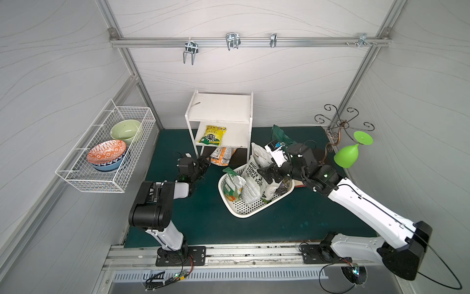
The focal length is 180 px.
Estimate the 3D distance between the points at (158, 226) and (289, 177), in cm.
42.3
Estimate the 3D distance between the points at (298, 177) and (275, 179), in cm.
9.2
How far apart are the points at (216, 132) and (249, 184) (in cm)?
30.8
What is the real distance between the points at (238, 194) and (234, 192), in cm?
2.2
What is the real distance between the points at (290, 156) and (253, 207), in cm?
43.6
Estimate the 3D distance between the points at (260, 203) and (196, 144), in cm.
44.2
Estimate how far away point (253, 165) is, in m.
0.848
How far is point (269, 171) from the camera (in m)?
0.640
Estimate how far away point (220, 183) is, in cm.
88.3
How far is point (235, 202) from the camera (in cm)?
89.6
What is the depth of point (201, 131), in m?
0.978
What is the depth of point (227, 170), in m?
0.824
